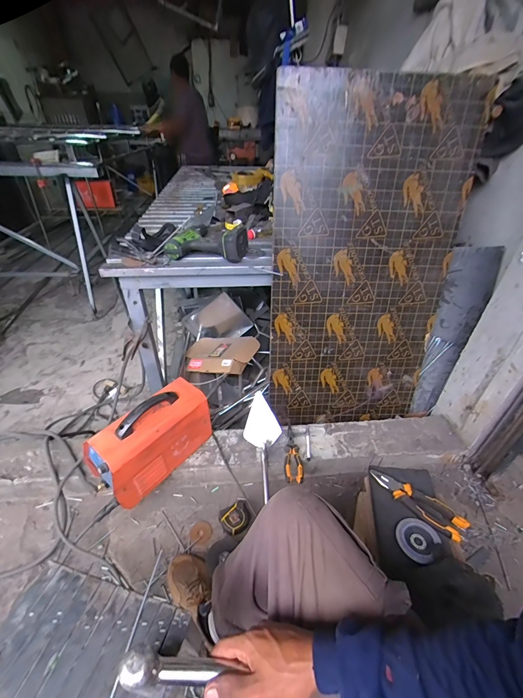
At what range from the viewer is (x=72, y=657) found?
39.4cm

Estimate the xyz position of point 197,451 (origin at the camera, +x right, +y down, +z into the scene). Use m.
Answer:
(-0.211, 0.335, 0.990)

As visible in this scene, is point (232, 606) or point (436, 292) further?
point (436, 292)

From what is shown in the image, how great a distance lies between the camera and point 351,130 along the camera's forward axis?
2.627 feet

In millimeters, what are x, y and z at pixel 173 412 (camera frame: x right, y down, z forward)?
(-247, 181, 859)

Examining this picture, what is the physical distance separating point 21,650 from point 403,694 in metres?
0.485

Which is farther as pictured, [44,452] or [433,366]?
[433,366]

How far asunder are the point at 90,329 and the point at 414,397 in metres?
2.156

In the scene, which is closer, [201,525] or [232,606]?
[232,606]

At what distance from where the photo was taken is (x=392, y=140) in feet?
2.650

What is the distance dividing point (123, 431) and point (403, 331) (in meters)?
0.923

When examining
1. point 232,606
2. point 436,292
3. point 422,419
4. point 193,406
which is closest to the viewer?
point 232,606

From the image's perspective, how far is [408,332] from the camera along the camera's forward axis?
1053 mm

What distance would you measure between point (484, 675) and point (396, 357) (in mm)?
887

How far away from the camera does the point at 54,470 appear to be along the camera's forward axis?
906 mm

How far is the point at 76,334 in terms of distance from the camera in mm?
2186

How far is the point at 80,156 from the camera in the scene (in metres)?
2.116

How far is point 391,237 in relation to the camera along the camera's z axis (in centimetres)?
91.8

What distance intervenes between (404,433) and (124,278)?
1.043 m

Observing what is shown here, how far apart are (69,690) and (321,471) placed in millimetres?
772

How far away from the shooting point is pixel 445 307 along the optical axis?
1055 mm

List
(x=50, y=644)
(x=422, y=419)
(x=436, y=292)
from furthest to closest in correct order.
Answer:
1. (x=422, y=419)
2. (x=436, y=292)
3. (x=50, y=644)

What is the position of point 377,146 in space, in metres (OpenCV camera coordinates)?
(0.302, -0.525, 0.820)
